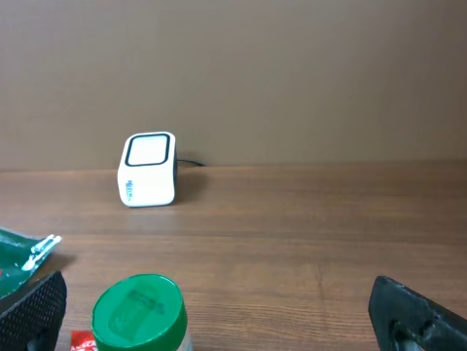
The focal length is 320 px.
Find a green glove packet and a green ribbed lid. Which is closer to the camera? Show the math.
Green glove packet: pixel (8, 254), depth ≈ 40.2 cm
Green ribbed lid: pixel (139, 320), depth ≈ 21.3 cm
Comparison: 21.3 < 40.2
Closer to the camera: green ribbed lid
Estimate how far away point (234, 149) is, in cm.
62.7
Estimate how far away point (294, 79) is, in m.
0.56
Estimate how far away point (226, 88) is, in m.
0.57
